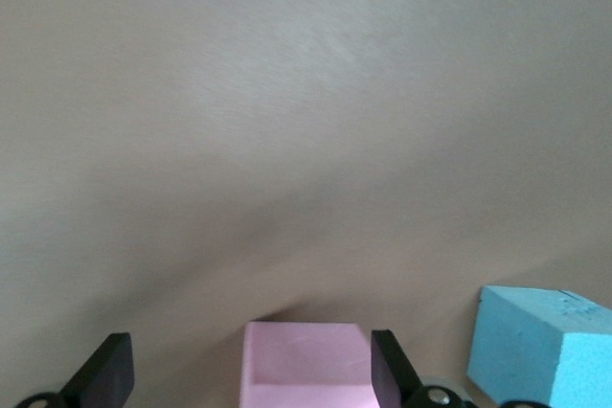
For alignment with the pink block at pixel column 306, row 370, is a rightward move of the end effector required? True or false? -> true
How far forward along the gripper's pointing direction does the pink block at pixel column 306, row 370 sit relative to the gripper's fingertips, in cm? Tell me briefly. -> Around 1.7 centimetres to go.
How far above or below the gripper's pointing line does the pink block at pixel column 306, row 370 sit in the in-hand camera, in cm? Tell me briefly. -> Approximately 2.5 centimetres down.
